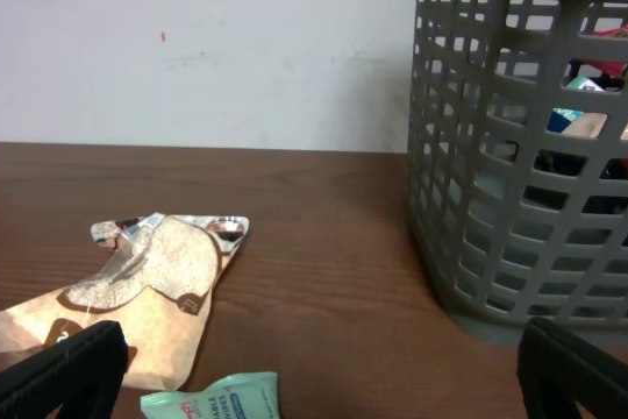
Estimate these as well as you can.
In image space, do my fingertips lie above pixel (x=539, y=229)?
No.

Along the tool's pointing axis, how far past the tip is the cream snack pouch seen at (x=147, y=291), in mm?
About 178 mm, forward only.

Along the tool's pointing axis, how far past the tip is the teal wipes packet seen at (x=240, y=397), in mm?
About 83 mm, forward only.

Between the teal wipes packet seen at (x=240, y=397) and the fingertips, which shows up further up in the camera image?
The fingertips are further up in the camera image.

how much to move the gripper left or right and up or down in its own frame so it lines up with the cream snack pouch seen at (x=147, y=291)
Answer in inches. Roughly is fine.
Move 5 in left and 5 in down.

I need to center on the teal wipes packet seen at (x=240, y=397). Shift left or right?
From what I can see, left.

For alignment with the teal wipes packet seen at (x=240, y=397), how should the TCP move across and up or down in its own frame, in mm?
Shift 38 mm left and 128 mm down.

